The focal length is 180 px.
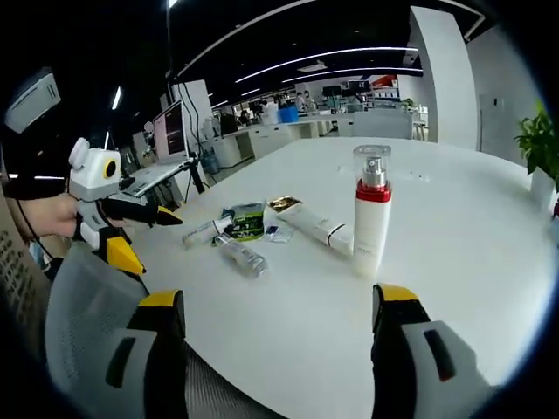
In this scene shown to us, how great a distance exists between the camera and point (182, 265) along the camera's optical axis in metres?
0.320

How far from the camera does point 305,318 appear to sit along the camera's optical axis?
192mm

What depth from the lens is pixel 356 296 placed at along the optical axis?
0.199 m

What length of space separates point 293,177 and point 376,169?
1.441 ft

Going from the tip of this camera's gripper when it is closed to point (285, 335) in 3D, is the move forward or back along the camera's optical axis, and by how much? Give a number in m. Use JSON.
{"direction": "forward", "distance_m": 0.048}

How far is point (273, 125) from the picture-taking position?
269.2cm

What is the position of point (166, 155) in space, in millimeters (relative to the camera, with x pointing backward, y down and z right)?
(-696, -240, -505)

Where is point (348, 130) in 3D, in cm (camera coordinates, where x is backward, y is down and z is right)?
(-206.9, -99.8, 88.6)

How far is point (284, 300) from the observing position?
0.725ft

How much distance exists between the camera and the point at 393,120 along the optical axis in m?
0.902

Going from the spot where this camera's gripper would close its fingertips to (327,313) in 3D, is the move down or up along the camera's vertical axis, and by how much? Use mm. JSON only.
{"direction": "down", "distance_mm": 71}

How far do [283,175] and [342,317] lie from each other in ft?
1.654

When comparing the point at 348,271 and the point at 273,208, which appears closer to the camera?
the point at 348,271

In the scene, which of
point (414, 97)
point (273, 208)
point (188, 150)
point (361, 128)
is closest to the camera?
point (273, 208)

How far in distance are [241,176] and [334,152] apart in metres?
0.414

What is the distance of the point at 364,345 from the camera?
0.459 feet

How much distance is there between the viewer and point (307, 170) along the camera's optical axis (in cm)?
62.0

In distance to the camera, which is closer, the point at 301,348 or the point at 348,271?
the point at 301,348

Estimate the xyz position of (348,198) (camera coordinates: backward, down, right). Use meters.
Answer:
(-0.405, -0.024, 0.162)

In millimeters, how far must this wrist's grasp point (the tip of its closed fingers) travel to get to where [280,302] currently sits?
114

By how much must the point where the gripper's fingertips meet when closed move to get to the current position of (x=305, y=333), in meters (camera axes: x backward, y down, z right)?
(-0.045, 0.087, 0.019)

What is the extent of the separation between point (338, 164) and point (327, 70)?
575.7 cm

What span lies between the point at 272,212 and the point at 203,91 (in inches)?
197.51

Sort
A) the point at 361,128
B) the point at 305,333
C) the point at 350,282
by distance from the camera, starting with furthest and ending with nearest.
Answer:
the point at 361,128
the point at 350,282
the point at 305,333

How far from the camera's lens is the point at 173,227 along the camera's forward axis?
1.547ft

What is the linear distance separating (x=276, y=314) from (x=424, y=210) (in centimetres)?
34.7
